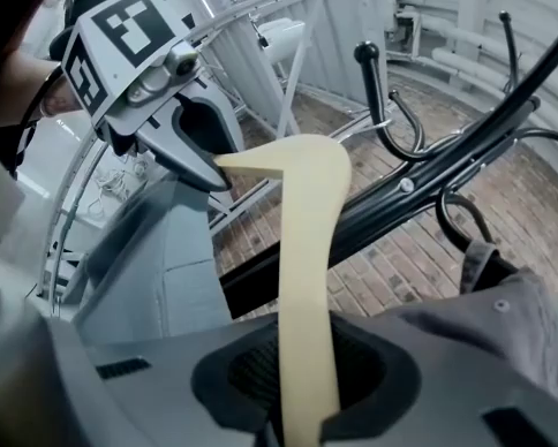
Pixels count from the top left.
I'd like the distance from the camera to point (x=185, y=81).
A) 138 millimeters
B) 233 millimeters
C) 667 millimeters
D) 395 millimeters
A) 138 millimeters
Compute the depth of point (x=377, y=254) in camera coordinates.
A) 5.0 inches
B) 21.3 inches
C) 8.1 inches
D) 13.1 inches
B) 21.3 inches
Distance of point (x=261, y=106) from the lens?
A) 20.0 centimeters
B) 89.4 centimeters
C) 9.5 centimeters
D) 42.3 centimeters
B) 89.4 centimeters
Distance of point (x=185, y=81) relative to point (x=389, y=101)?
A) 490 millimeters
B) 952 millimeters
B) 952 millimeters
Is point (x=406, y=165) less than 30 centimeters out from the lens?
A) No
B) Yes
B) Yes
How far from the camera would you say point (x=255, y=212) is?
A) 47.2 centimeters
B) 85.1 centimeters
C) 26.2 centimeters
B) 85.1 centimeters
